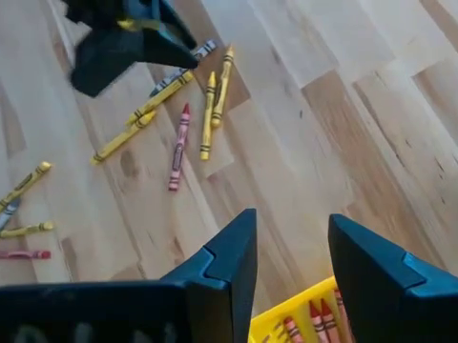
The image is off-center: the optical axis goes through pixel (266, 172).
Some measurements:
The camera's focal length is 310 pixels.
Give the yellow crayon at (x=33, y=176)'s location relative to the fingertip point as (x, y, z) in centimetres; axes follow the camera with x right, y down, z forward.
(-28.8, -1.3, 24.9)
